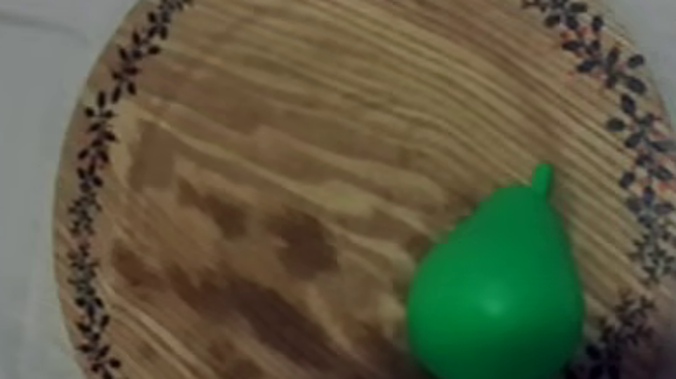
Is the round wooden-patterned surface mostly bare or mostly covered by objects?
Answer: The surface is mostly bare.
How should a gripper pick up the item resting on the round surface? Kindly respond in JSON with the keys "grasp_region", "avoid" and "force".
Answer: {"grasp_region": "the sides of the rounded body", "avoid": "the thin stem at the top", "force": "gentle but firm, as the surface appears smooth"}
Kindly provide the distance between pixel (304,237) and the pear at pixel (494,301). Report lengths in centimeters. A rough figure will do. Write numbers in words.
Answer: twelve centimetres
What's the camera depth reading for the pear at pixel (494,301)? Report lengths in centimeters. A rough figure will do. Write numbers in words.
Answer: twenty-three centimetres
Which is further into the scene, pixel (63,193) or pixel (416,209)?
Answer: pixel (63,193)
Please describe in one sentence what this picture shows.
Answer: The picture shows a green, pear-shaped object resting near the lower right of a round, wood-grained surface with a leafy decorative border, set against a pale background.
